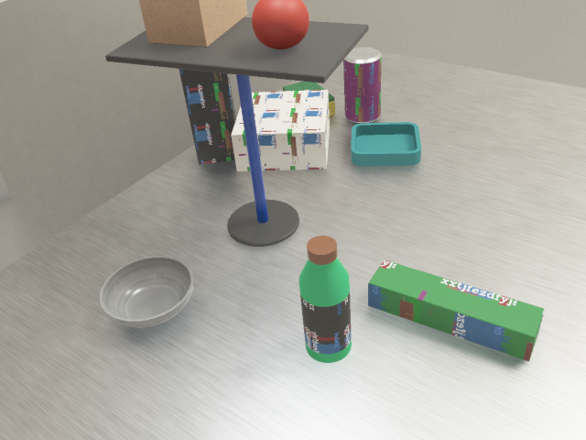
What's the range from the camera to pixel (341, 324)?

62.2 cm.

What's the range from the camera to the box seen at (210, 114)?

95.5 cm.

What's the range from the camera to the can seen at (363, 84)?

102.7 cm.

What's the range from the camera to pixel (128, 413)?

62.0 cm.

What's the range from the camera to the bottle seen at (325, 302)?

59.4 cm.

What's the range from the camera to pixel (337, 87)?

120.7 cm.

